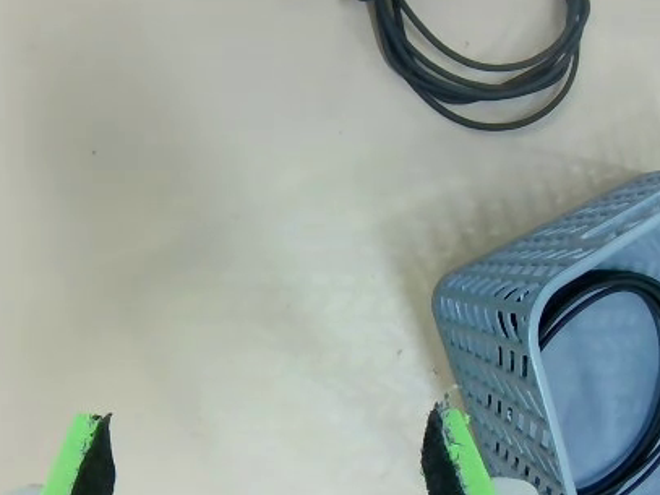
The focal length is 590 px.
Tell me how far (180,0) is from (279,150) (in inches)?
4.03

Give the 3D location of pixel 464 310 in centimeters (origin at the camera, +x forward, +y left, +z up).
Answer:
(29.1, -6.8, -3.2)

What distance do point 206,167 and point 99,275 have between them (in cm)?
8.2

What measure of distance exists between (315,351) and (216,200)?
3.92 inches

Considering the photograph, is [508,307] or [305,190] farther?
[305,190]

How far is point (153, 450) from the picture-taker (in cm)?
30.6

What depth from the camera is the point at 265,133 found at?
314mm

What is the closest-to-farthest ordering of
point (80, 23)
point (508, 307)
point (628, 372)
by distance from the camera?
point (508, 307), point (80, 23), point (628, 372)

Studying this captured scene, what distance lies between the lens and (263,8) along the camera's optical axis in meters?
0.312

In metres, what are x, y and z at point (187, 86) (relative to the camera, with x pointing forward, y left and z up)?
(0.304, 0.076, 0.088)

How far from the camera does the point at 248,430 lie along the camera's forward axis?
1.042 ft

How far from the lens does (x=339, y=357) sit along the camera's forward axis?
1.074ft

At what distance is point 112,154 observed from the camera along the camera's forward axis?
29.7 cm

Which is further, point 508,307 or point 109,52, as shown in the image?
point 109,52

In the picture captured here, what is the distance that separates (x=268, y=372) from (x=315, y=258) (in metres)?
0.068

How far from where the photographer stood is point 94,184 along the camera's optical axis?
0.969 ft

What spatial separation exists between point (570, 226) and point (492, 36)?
128 millimetres

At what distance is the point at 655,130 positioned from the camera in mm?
372

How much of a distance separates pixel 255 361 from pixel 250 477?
0.071 meters

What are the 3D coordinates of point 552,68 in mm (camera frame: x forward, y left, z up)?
(335, -139, 110)

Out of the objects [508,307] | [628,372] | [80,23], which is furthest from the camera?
[628,372]

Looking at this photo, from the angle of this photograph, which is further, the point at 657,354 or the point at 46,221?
the point at 657,354

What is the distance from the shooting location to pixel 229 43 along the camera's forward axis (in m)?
0.308
